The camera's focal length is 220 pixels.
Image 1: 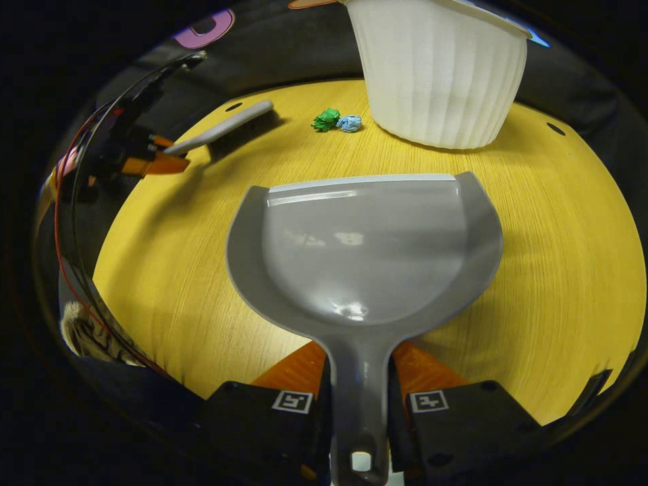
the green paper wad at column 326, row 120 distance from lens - 233 millimeters
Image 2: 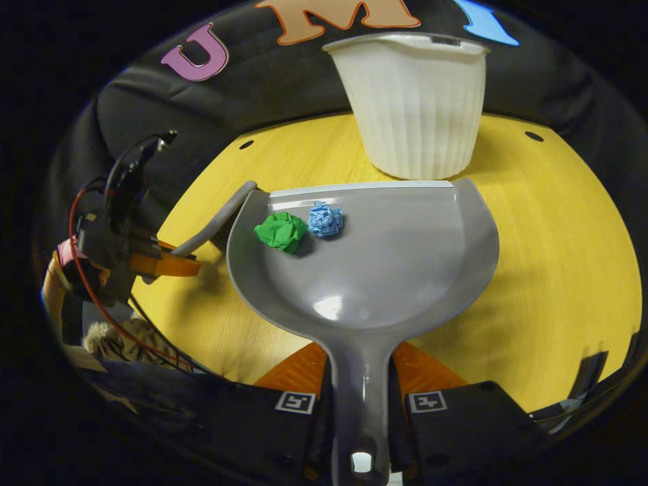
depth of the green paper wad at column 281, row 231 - 179 millimeters
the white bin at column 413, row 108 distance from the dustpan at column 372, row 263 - 176 millimeters
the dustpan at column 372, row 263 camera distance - 160 millimeters
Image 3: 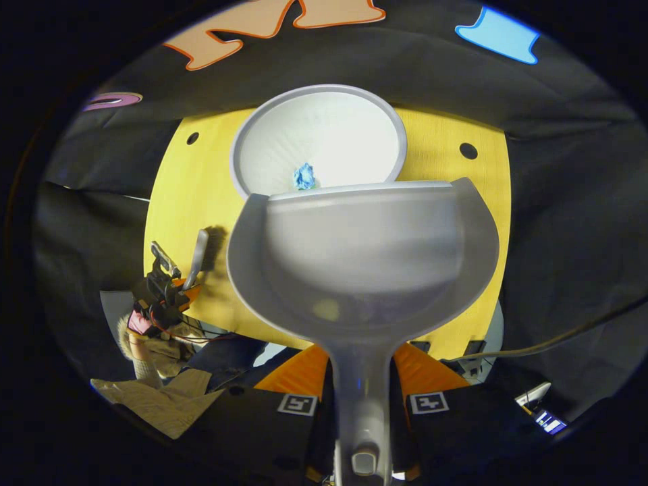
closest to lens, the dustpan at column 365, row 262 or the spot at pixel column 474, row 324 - The dustpan at column 365, row 262
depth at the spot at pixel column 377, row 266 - 153 millimeters
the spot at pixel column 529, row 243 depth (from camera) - 544 millimeters
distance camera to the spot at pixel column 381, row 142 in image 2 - 224 millimeters
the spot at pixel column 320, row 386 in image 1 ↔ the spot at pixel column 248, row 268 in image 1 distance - 107 millimeters
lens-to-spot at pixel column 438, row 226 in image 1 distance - 151 millimeters
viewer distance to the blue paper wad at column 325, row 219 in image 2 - 174 millimeters
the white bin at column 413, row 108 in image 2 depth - 160 millimeters
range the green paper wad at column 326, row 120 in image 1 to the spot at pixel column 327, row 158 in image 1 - 71 millimeters
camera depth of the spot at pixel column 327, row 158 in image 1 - 220 millimeters
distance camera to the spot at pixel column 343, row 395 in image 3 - 82 millimeters
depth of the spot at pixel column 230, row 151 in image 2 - 599 millimeters
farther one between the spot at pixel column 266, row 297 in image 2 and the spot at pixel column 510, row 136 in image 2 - The spot at pixel column 510, row 136 in image 2
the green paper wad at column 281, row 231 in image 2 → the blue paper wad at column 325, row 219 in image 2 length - 38 millimeters
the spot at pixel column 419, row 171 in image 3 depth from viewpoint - 429 millimeters
